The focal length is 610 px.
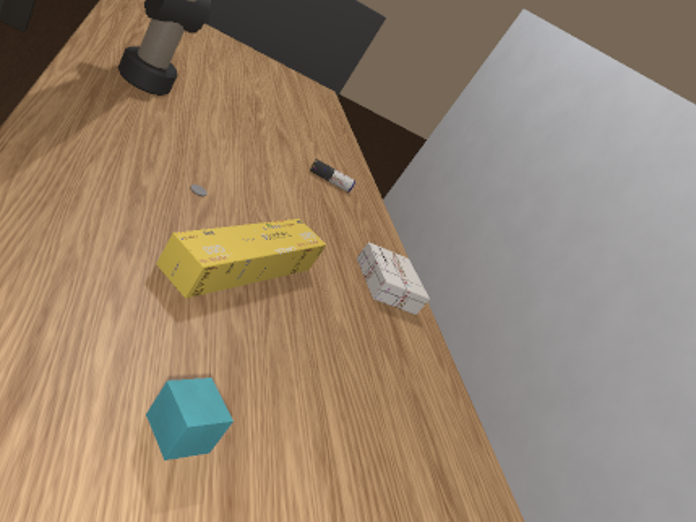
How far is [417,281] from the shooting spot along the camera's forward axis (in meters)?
0.765

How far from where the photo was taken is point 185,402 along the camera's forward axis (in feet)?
1.241

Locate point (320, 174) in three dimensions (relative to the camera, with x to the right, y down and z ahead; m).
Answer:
(-0.047, -0.133, 0.935)

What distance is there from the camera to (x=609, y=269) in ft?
3.170

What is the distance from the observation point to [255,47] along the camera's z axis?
1.348 metres

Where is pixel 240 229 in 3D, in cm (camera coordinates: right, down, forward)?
(-10.7, -3.2, 59.1)

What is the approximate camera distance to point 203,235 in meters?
0.541

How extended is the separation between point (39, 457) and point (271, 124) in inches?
30.40

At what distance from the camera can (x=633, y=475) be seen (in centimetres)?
81.4

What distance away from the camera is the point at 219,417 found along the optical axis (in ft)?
1.268

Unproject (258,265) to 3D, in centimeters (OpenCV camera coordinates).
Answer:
(-8.8, 0.4, 58.2)

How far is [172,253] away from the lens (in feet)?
1.706

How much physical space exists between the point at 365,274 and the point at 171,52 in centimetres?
41.3

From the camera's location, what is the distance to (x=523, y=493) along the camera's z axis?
36.67 inches
